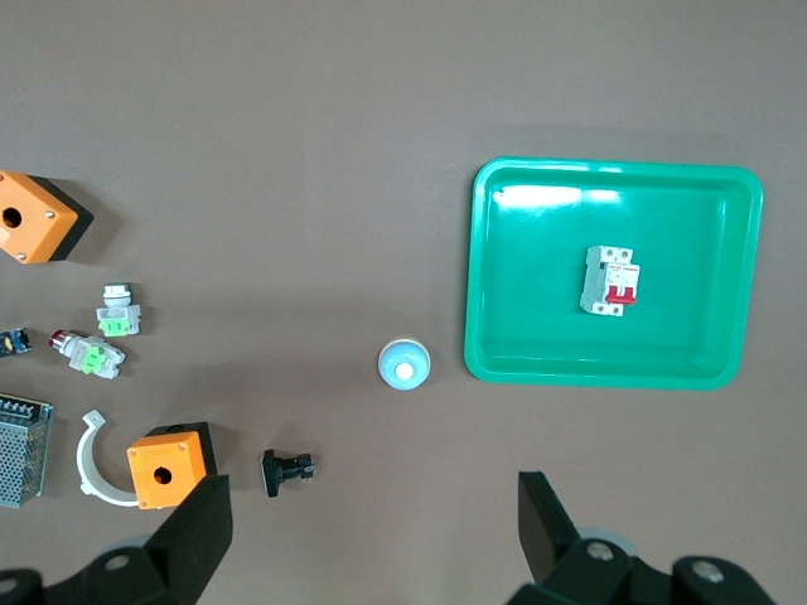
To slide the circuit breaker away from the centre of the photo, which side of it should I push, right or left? Left.
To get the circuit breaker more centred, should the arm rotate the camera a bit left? No.
